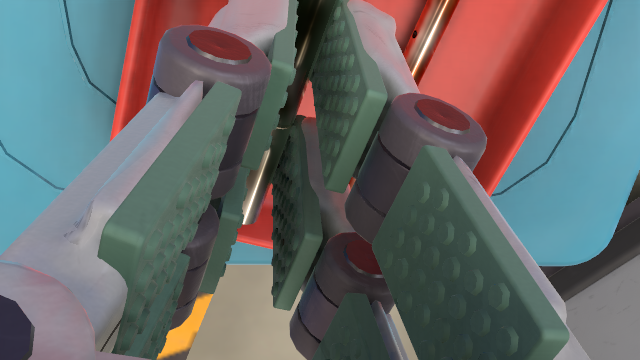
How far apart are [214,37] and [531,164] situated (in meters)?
0.149

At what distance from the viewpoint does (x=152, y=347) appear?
85mm

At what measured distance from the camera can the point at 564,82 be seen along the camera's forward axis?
0.619ft

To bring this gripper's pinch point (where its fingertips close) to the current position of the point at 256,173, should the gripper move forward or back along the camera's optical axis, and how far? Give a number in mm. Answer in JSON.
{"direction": "forward", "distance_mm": 19}

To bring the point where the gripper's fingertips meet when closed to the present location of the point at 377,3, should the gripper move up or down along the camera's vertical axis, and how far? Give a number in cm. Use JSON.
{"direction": "up", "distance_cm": 3.7}

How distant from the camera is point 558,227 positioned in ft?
0.725

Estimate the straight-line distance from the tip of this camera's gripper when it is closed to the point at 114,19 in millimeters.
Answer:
74

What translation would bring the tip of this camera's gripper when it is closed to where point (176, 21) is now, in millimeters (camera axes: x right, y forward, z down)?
(-32, 40, -32)

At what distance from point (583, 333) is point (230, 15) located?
0.439 m

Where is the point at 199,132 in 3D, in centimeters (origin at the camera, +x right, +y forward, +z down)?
(-1.3, 6.7, -0.5)

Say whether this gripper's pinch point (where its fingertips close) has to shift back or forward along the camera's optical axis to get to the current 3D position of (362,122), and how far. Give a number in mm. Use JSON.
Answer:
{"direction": "back", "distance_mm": 32}

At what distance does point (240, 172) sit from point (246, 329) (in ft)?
1.711

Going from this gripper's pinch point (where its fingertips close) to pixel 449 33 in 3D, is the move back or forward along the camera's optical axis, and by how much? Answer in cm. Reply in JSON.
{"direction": "forward", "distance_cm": 4.6}

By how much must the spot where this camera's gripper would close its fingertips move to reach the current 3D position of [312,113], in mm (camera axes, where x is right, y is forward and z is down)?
(5, 58, -9)

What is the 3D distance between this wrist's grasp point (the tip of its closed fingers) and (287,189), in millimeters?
14

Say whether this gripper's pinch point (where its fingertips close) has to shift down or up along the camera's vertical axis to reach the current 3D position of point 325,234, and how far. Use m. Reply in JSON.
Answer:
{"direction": "down", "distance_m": 0.022}

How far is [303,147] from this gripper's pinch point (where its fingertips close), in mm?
8

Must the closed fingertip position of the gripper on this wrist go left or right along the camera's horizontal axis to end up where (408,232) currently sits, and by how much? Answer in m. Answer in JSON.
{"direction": "right", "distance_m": 0.020}

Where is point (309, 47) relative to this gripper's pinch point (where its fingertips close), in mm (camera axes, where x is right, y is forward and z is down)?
(6, 2, -17)

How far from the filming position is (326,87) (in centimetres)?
11.8
